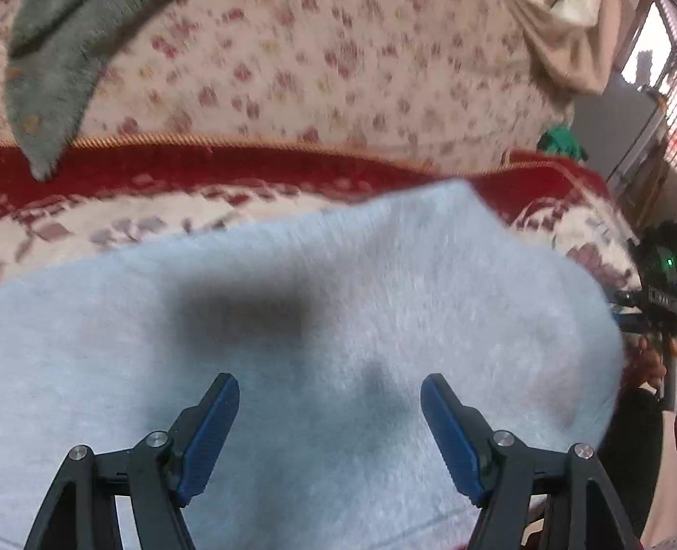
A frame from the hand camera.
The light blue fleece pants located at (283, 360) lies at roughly 16 cm from the camera.
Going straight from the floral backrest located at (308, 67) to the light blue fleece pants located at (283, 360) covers 41 cm.
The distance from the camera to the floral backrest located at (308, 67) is 36 cm.
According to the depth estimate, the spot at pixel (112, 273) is 13 cm from the camera.
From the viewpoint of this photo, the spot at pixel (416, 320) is 19 cm away.
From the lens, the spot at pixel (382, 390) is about 17 cm away.
